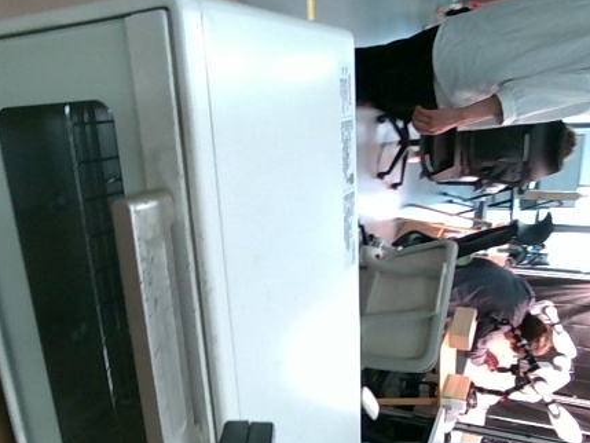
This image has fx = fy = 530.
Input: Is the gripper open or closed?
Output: It isn't clear, because only a small dark piece that may be part of the gripper shows at the bottom edge.
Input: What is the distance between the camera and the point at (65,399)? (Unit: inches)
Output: 14.0 inches.
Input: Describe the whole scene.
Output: The view is turned on its side, with a white oven close to the camera, its door shut and a wire rack visible through the dark glass. Behind it are a person in a light shirt, another person with dark hair leaning near white robot arms, office chairs and a grey plastic bin. Bright windows and dark curtains are in the background.
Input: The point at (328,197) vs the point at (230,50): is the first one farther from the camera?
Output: Yes.
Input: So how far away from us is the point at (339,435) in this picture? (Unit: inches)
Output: 16.0 inches.
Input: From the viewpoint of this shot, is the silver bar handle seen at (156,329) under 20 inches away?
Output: Yes.
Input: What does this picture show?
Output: It is a sideways close-up of a white toaster oven with a bar handle and a dark window, with people and chairs in a workspace behind it.
